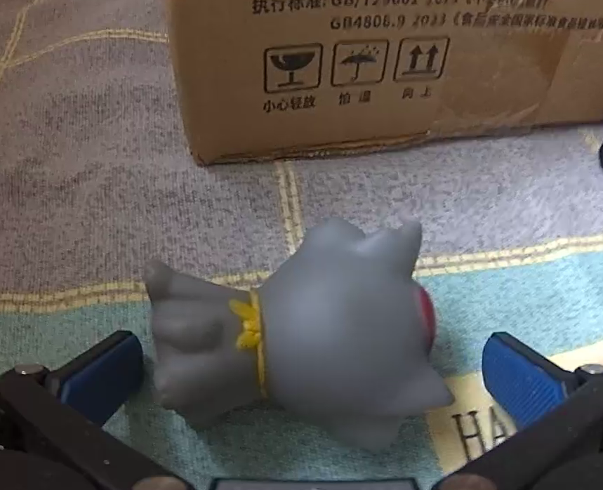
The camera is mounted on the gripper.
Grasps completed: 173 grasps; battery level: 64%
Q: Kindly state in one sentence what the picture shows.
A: The picture shows a robotic gripper with its fingers open around a grey toy figure lying on a patterned cloth, with a cardboard box behind it.
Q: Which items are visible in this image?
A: A grey toy figure, a cardboard box, a patterned cloth and a gripper with blue pads are visible.
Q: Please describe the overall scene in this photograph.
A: A grey rubbery figurine with a yellow band and bow around its neck lies on a patterned fabric in grey, teal and cream. Behind it stands a brown cardboard box printed with Chinese text and handling symbols. Two dark gripper fingers with blue pads are positioned on either side of the figurine.
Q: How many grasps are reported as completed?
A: 173 grasps
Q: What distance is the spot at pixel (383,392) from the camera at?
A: around 12.0 cm
